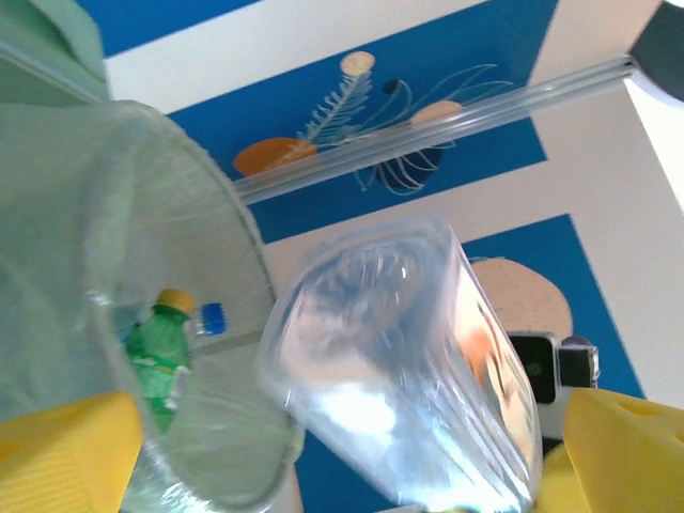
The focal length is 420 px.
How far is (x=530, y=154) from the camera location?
2.655 feet

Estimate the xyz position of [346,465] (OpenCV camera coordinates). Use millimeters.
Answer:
(7, 372, 741)

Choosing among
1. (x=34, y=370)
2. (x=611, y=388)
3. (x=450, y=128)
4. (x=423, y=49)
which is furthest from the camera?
(x=450, y=128)

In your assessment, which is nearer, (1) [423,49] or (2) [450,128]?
(1) [423,49]

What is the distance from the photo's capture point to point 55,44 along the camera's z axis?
0.277 meters

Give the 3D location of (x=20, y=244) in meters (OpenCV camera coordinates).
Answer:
(-0.133, -0.005, 0.172)

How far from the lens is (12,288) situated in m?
0.170

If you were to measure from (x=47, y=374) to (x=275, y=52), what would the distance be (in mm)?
522

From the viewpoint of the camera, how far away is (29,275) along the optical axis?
16.9cm

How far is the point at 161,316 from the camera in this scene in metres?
0.341

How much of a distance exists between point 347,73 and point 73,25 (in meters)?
0.420

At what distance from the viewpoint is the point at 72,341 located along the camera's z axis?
16.2cm

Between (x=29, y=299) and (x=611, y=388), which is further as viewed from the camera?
(x=611, y=388)

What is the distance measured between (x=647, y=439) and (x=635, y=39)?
91.9 centimetres

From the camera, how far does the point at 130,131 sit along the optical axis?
8.76 inches

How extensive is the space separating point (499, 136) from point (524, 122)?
2.13 inches

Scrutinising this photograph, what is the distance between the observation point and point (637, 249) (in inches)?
29.38
